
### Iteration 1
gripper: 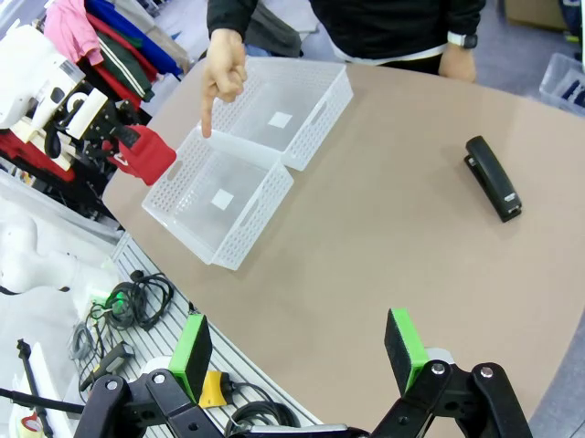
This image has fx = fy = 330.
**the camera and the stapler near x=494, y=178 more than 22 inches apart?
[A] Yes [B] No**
[B]


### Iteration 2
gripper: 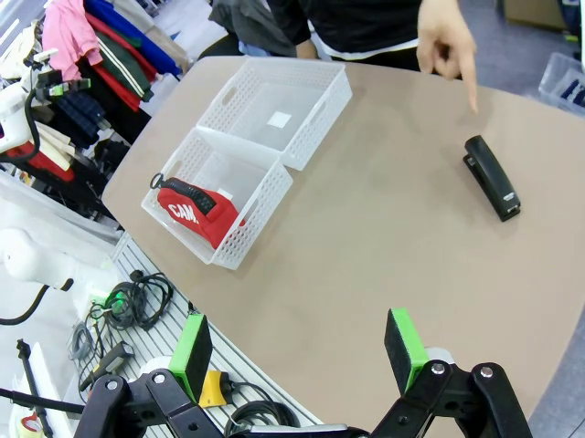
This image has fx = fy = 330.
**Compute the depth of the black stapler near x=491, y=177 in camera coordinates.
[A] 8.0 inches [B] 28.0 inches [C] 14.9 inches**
[C]

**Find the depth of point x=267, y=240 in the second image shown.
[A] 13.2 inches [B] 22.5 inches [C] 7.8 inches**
[B]

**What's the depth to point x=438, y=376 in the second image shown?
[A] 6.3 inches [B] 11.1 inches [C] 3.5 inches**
[C]

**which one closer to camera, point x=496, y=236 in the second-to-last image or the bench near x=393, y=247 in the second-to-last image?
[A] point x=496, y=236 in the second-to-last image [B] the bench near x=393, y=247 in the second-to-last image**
[A]

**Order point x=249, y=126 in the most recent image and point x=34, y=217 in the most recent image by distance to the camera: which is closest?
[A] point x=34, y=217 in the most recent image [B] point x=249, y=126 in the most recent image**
[B]

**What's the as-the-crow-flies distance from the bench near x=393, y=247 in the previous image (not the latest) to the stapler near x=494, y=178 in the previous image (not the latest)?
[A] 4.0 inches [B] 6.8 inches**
[B]

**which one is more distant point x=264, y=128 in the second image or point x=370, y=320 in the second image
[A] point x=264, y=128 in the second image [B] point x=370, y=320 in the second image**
[A]

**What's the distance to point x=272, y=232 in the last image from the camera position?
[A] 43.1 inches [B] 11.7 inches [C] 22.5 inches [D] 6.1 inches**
[C]

